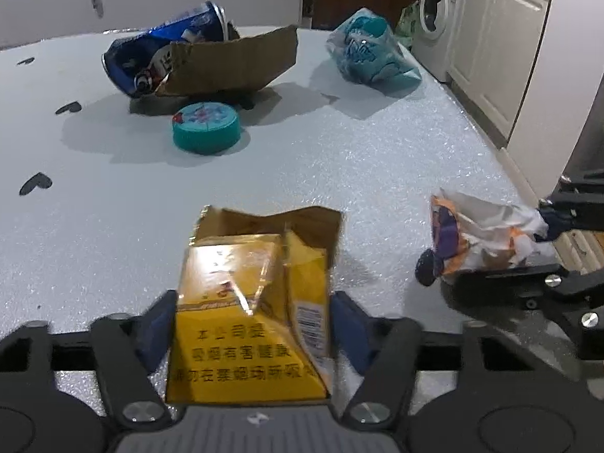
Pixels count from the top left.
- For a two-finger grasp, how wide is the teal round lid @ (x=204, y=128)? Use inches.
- I'd put it at 1.9 inches.
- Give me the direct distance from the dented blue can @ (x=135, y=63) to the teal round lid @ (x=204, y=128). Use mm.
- My estimate is 95 millimetres.
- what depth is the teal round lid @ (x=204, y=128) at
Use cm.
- That's 25.5 centimetres.
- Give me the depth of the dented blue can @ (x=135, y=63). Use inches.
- Approximately 11.2 inches.
